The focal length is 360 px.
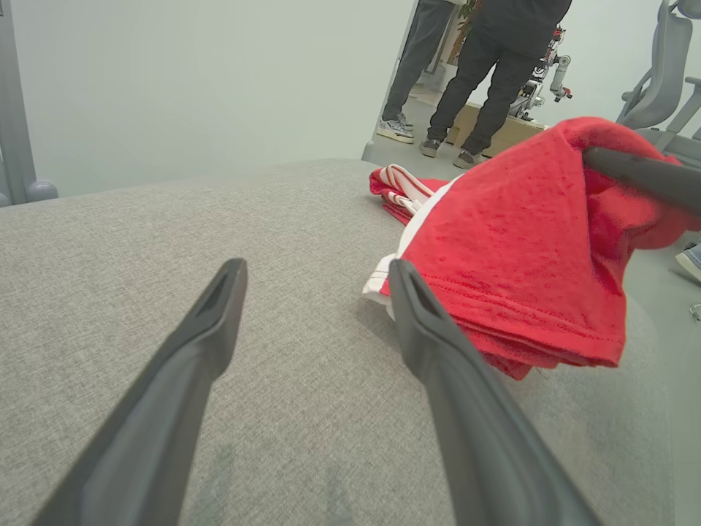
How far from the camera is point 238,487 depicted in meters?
0.137

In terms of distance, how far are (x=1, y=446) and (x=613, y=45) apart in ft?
12.359

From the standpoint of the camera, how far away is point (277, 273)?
0.250 metres

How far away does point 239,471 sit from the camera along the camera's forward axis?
14.2cm

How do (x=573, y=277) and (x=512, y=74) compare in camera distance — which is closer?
(x=573, y=277)

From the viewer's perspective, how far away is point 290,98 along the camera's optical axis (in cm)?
82.6

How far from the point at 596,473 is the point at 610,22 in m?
3.589

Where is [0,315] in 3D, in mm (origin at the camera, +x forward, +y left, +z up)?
(158, 179, -28)

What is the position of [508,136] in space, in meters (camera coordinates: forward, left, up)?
(2.454, -1.054, 0.845)

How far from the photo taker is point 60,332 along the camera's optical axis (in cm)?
16.1

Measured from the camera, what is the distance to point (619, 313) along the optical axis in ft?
0.671

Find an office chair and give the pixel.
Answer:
(678, 96)

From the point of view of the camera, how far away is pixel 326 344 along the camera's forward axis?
211mm

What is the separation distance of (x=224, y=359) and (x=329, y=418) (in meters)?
0.110

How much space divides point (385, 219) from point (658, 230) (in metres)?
0.223

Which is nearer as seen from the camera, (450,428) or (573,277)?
(450,428)

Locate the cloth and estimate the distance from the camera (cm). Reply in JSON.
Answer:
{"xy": [518, 241], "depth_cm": 20.9}

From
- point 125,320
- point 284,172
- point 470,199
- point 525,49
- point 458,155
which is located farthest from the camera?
point 458,155

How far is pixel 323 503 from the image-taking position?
0.144 meters
